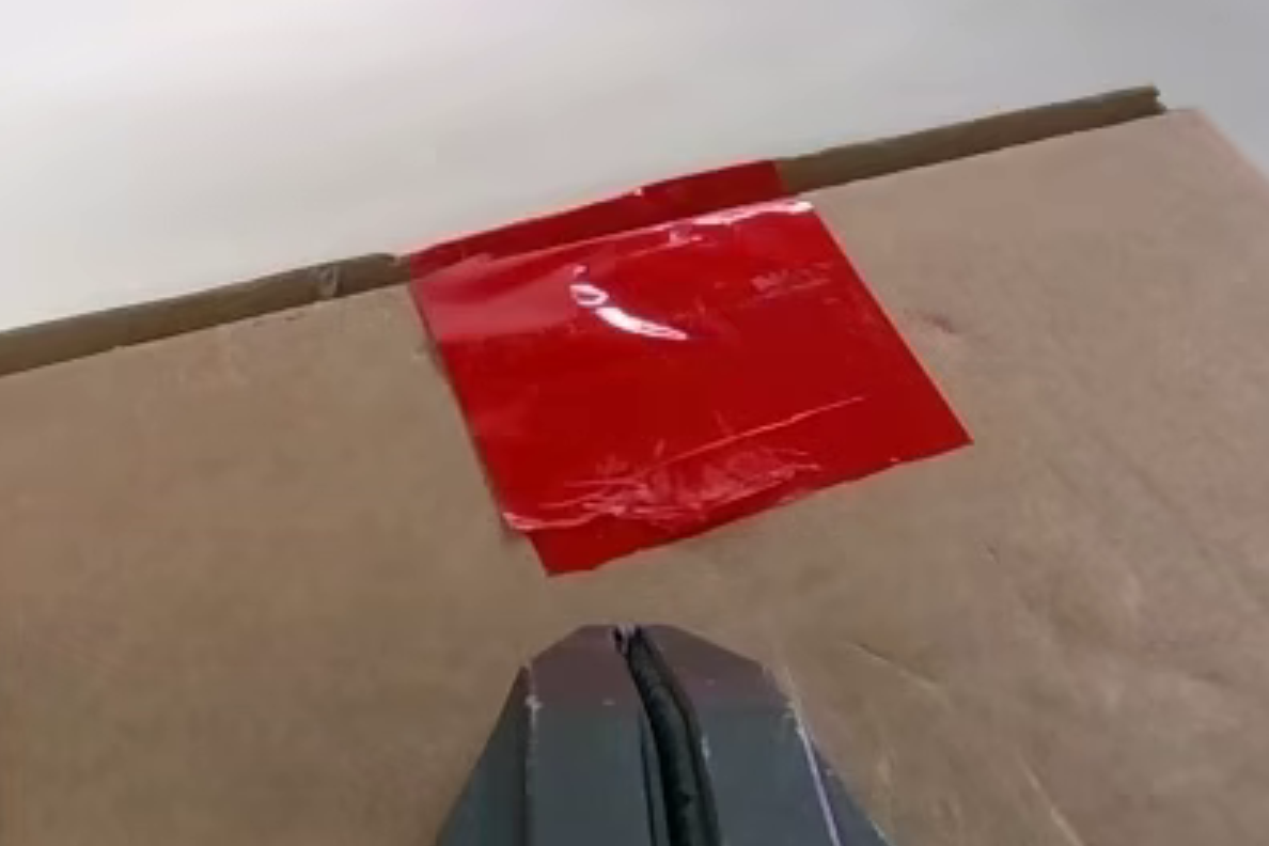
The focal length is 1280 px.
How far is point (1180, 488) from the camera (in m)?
0.11
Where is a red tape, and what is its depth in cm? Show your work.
Pixel: (677, 398)
Edge pixels: (468, 423), (869, 291)
Span in pixels = sqrt((869 - 468)**2 + (423 - 291)**2) = 422 px
Real span ~ 4.3 cm
Depth = focal length * real span / span in pixels = 1280 * 4.3 / 422 = 13.0 cm
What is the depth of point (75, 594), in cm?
11.1
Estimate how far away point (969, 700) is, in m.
0.10
